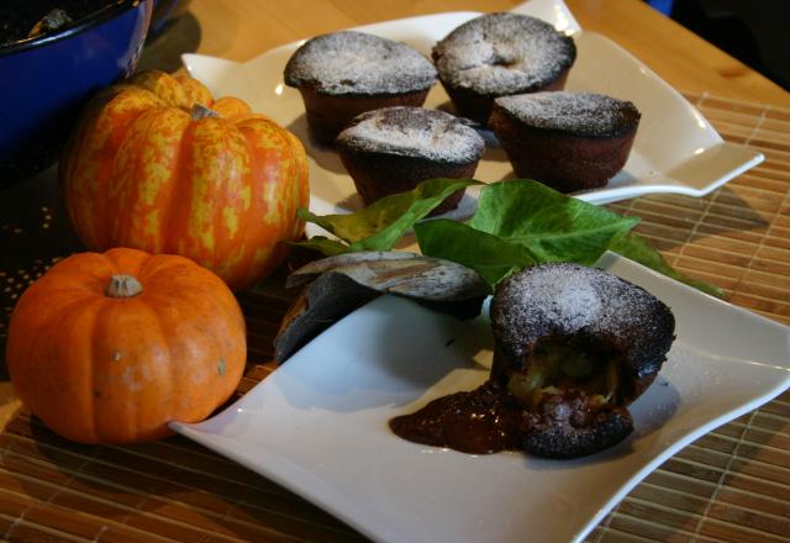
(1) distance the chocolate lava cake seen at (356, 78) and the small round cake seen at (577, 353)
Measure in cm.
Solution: 24.4 centimetres
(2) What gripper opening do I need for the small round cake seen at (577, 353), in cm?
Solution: 7.3 centimetres
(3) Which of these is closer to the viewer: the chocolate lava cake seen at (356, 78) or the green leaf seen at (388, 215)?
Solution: the green leaf
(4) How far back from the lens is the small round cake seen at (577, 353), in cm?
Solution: 57.9 centimetres
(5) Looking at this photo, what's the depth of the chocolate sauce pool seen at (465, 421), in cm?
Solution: 56.1 centimetres
